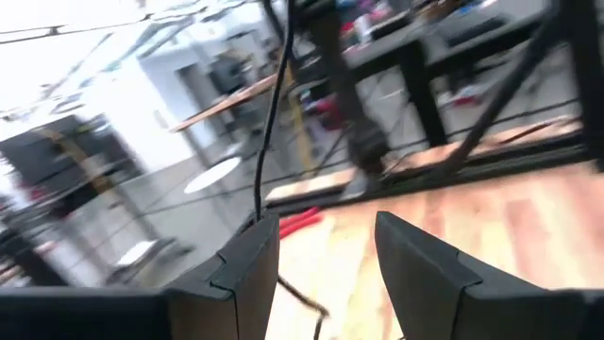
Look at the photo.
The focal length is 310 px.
From where the picture was taken, point (471, 176) is about 58 cm away.
From the look of it, point (291, 143) is 329 cm from the camera.
The nearer to the camera, of point (95, 48) and point (200, 53), is point (95, 48).
Checking point (489, 25) against point (205, 278), the farther from the camera turns out to be point (489, 25).
Between point (291, 143) and point (489, 25), the distance is 254 cm.
